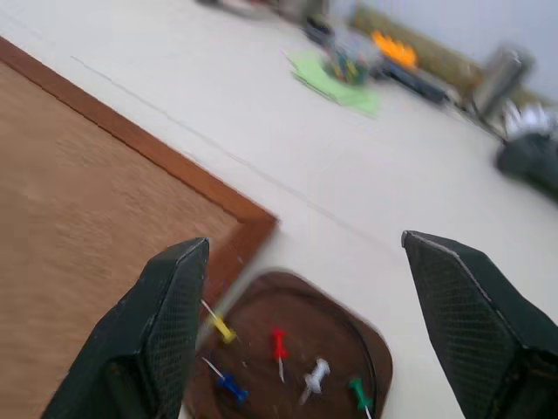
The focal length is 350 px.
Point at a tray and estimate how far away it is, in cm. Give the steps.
Pixel: (370, 336)
Endpoints: (200, 344), (386, 344)
Apparent span = 386 − 200 = 186 px
Real span ≈ 9.3 cm
Depth = focal length × real span / apparent span = 350 × 9.3 / 186 = 17.5 cm
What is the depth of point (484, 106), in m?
0.496
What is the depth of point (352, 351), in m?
0.169
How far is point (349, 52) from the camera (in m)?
0.398
